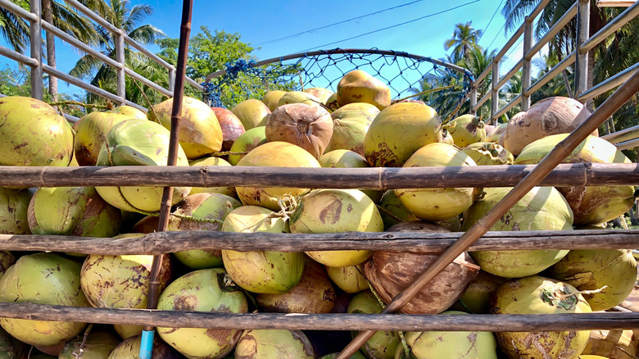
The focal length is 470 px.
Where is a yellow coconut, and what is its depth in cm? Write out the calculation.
Position in the image: (275, 161)
Edges: (244, 204), (296, 146)
Span in pixels = √((296 − 244)² + (204 − 146)²) = 78 px
Physical span ≈ 18.6 cm
Depth = focal length × physical span ÷ span in pixels = 470 × 18.6 ÷ 78 = 112.1 cm
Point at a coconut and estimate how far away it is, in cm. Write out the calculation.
Position in the image: (589, 195)
Edges: (541, 138), (624, 212)
Span in pixels = √((624 − 541)² + (212 − 138)²) = 111 px
Physical span ≈ 24.4 cm
Depth = focal length × physical span ÷ span in pixels = 470 × 24.4 ÷ 111 = 103.3 cm
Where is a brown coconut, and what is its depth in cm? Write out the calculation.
Position in the image: (412, 266)
Edges: (365, 263), (468, 284)
Span in pixels = √((468 − 365)² + (284 − 263)²) = 105 px
Physical span ≈ 20.6 cm
Depth = focal length × physical span ÷ span in pixels = 470 × 20.6 ÷ 105 = 92.2 cm
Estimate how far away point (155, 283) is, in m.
0.991
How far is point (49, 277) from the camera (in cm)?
102.1
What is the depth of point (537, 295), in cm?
93.0
